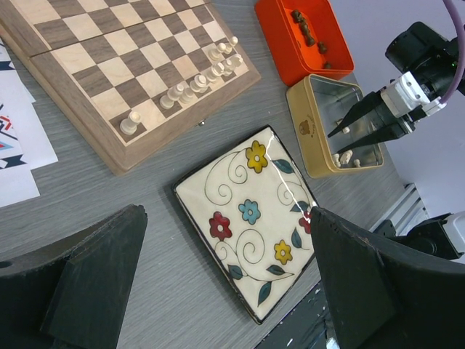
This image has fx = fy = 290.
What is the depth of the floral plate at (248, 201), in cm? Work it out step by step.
Physical span: about 20.6 cm
Edge pixels: (220, 156), (296, 279)
Span in pixels = sqrt((296 - 220)^2 + (279 - 156)^2) = 145 px
Distance = focal length * physical span / span in pixels = 290 * 20.6 / 145 = 41.2 cm
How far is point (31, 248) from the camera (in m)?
0.258
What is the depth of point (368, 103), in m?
0.436
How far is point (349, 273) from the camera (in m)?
0.101
